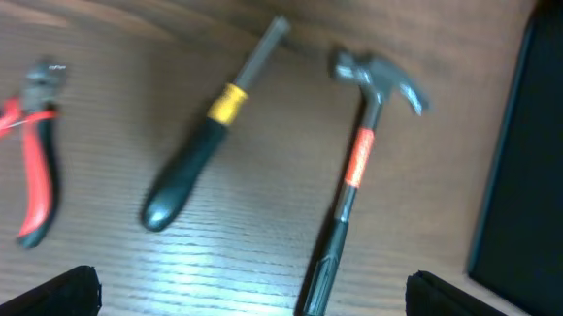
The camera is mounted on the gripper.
<question>What up/down adjustment of the end effector, in its own frame, centers it on the pliers seen at <26, 110>?</question>
<answer>up 1.0 in</answer>
<question>Fingertips: closer than 9 in to the screwdriver seen at <167, 199>?</question>
<answer>yep</answer>
<question>What side-to-side motion aligns the claw with the pliers seen at <26, 110>?</question>
<answer>left 5.1 in</answer>
<question>Along the approach axis only, how far from the fingertips to the pliers seen at <26, 110>?</question>
<answer>~4.1 in</answer>
